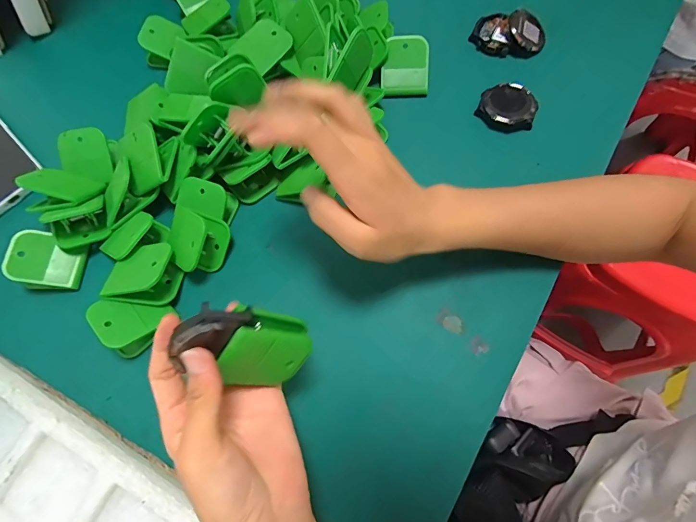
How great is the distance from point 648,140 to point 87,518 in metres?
1.545

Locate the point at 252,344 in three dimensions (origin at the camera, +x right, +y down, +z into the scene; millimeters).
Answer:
(-55, 49, 213)

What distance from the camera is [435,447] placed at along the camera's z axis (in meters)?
0.268

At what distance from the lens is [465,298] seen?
0.986 ft

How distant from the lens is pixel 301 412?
27.4 centimetres

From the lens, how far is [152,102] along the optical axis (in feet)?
1.176

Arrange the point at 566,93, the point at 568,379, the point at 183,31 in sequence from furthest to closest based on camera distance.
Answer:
the point at 566,93 → the point at 568,379 → the point at 183,31

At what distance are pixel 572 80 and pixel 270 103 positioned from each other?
1.905 feet

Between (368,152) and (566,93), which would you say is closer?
(368,152)

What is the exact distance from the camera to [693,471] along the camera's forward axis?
0.817 ft

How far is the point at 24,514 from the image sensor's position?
9.88 inches

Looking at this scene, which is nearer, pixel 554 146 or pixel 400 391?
pixel 400 391

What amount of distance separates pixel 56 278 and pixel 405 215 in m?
0.308

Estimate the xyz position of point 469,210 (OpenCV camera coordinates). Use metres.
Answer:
(0.087, -0.036, 0.265)

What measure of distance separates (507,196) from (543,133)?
548 mm

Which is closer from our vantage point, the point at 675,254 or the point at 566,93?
the point at 675,254

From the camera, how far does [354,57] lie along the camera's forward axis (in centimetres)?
31.2

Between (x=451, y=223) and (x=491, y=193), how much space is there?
4.2 centimetres

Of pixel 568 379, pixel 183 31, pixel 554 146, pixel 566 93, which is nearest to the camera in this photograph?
pixel 183 31

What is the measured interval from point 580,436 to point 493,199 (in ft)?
1.061

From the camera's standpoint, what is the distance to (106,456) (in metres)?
0.251

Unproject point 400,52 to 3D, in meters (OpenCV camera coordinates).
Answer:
(0.053, -0.209, 0.369)

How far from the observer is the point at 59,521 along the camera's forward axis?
0.250 metres
